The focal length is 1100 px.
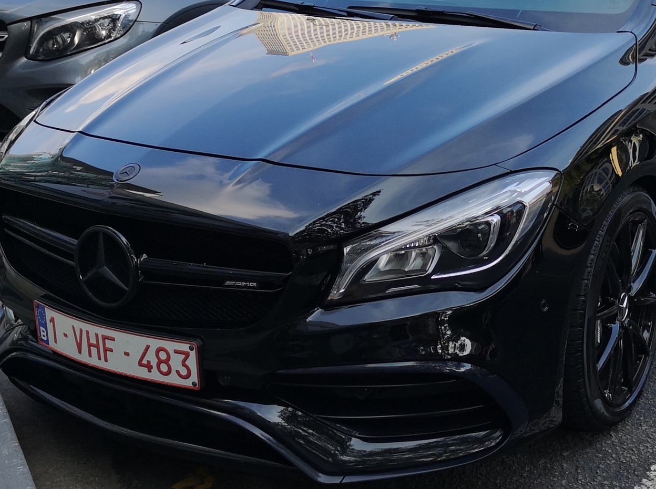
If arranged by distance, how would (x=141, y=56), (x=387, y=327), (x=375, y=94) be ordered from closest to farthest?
1. (x=387, y=327)
2. (x=375, y=94)
3. (x=141, y=56)

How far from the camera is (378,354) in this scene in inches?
94.9

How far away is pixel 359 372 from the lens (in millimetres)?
2424

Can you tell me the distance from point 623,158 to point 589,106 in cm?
17

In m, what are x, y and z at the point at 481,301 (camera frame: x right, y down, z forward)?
(0.34, 0.13, 2.43)

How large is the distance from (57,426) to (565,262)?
63.8 inches

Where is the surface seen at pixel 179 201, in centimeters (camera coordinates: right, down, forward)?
(-34, -10, 255)

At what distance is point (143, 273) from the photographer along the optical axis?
261 cm

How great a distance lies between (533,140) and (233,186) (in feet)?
2.39

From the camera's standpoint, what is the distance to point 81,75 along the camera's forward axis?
17.0 ft

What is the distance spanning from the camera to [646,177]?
2968 mm

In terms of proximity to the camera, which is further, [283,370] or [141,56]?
[141,56]

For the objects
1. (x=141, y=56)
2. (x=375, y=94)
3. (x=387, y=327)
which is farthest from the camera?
(x=141, y=56)

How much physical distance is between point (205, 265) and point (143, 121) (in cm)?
59

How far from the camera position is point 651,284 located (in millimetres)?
3145

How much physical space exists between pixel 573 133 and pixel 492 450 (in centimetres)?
80

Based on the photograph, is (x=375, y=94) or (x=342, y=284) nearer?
(x=342, y=284)

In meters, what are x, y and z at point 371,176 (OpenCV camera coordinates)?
(0.10, -0.16, 2.51)

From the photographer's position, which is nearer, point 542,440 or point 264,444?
point 264,444

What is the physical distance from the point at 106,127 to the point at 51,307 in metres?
0.50

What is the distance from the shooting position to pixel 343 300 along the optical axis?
241 cm

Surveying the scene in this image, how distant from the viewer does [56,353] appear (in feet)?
9.37

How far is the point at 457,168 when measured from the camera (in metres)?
2.51
